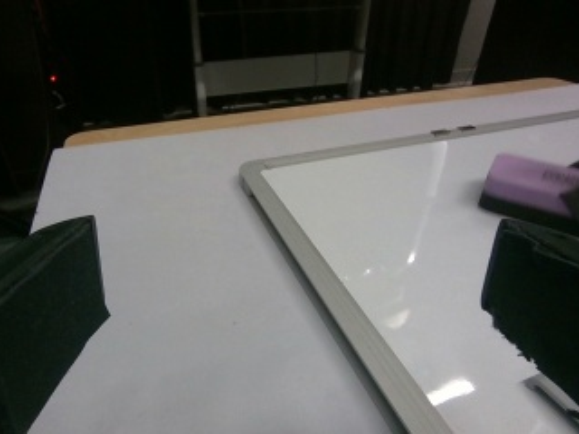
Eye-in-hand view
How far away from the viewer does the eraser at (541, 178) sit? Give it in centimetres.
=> 28.6 cm
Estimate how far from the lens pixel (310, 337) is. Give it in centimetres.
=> 20.6 cm
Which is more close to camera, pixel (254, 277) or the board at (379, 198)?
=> Pixel (254, 277)
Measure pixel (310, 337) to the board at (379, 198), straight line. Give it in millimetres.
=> 143 mm
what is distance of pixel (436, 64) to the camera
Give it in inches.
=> 93.3 in
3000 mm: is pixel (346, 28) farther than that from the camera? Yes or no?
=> No
